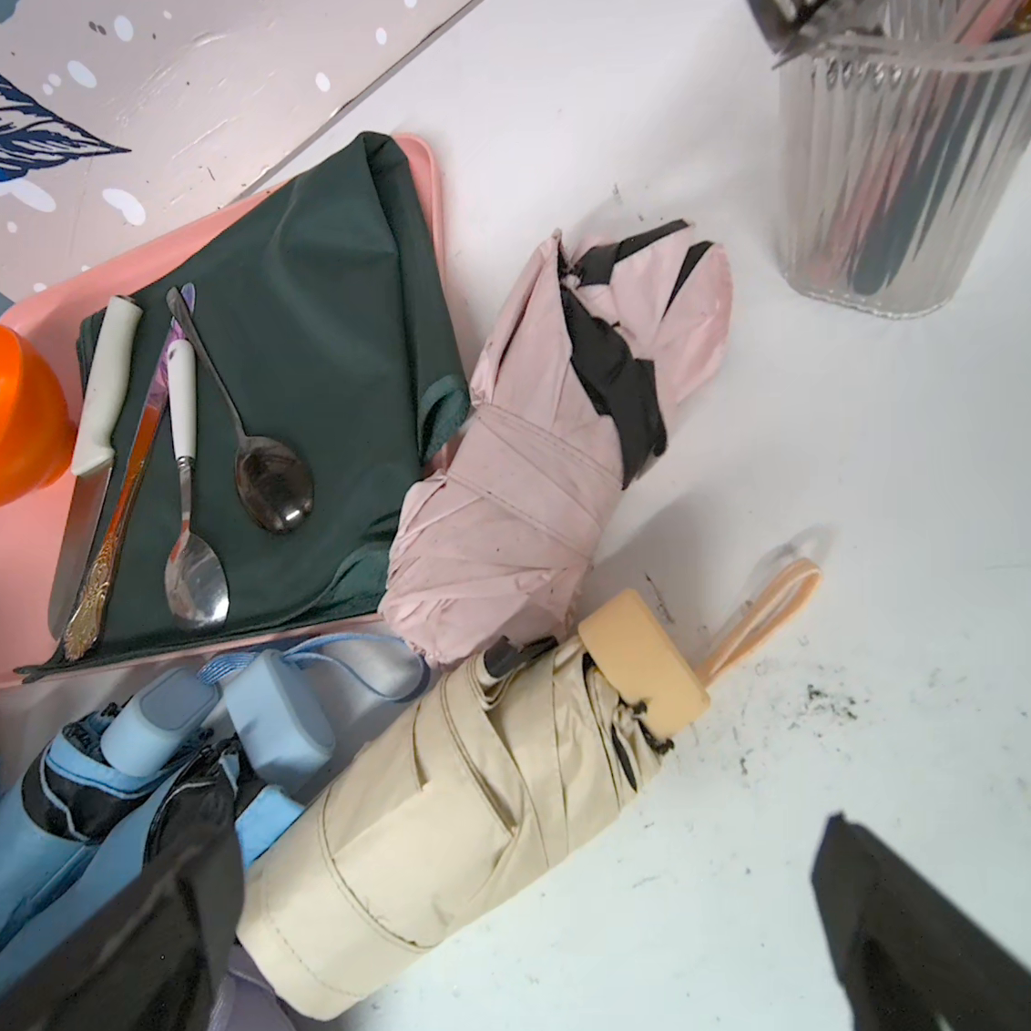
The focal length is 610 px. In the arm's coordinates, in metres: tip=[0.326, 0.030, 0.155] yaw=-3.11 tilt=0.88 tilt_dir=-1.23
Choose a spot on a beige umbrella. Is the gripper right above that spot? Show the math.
Beige umbrella: pixel (515, 760)
Going straight down, the gripper lands at: (662, 800)
Offset right in the image ≈ -0.038 m
Offset up in the image ≈ 0.013 m
Image right, in the arm's axes = (cos(yaw), sin(yaw)) = (cos(-3.11), sin(-3.11)) = (-1.000, -0.032)
Image up, in the arm's axes = (-sin(yaw), cos(yaw)) = (0.032, -1.000)
Move = offset right × image right + offset up × image up = -0.038 × (-1.000, -0.032) + 0.013 × (0.032, -1.000) = (0.038, -0.012) m
Target = tip + move = (0.326, 0.030) + (0.038, -0.012) = (0.364, 0.018) m
Distance to move = √(0.038² + (-0.012)²) = 0.040 m
Lined up (within 0.02 m)? 0.040 ≥ 0.02, so no
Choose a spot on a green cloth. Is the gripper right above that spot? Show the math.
Green cloth: pixel (321, 297)
Going straight down, the gripper lands at: (662, 800)
Offset right in the image ≈ -0.165 m
Offset up in the image ≈ 0.233 m
Image right, in the arm's axes = (cos(yaw), sin(yaw)) = (cos(-3.11), sin(-3.11)) = (-1.000, -0.032)
Image up, in the arm's axes = (-sin(yaw), cos(yaw)) = (0.032, -1.000)
Move = offset right × image right + offset up × image up = -0.165 × (-1.000, -0.032) + 0.233 × (0.032, -1.000) = (0.172, -0.228) m
Target = tip + move = (0.326, 0.030) + (0.172, -0.228) = (0.498, -0.198) m
Distance to move = √(0.172² + (-0.228)²) = 0.286 m
Lined up (within 0.02 m)? 0.286 ≥ 0.02, so no
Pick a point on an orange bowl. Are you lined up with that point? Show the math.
Orange bowl: pixel (11, 414)
Going straight down, the gripper lands at: (662, 800)
Offset right in the image ≈ -0.335 m
Offset up in the image ≈ 0.177 m
Image right, in the arm's axes = (cos(yaw), sin(yaw)) = (cos(-3.11), sin(-3.11)) = (-1.000, -0.032)
Image up, in the arm's axes = (-sin(yaw), cos(yaw)) = (0.032, -1.000)
Move = offset right × image right + offset up × image up = -0.335 × (-1.000, -0.032) + 0.177 × (0.032, -1.000) = (0.341, -0.166) m
Target = tip + move = (0.326, 0.030) + (0.341, -0.166) = (0.667, -0.136) m
Distance to move = √(0.341² + (-0.166)²) = 0.379 m
Lined up (within 0.02 m)? 0.379 ≥ 0.02, so no
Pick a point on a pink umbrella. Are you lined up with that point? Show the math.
Pink umbrella: pixel (612, 327)
Going straight down, the gripper lands at: (662, 800)
Offset right in the image ≈ 0.002 m
Offset up in the image ≈ 0.151 m
Image right, in the arm's axes = (cos(yaw), sin(yaw)) = (cos(-3.11), sin(-3.11)) = (-1.000, -0.032)
Image up, in the arm's axes = (-sin(yaw), cos(yaw)) = (0.032, -1.000)
Move = offset right × image right + offset up × image up = 0.002 × (-1.000, -0.032) + 0.151 × (0.032, -1.000) = (0.003, -0.151) m
Target = tip + move = (0.326, 0.030) + (0.003, -0.151) = (0.329, -0.121) m
Distance to move = √(0.003² + (-0.151)²) = 0.151 m
Lined up (within 0.02 m)? 0.151 ≥ 0.02, so no
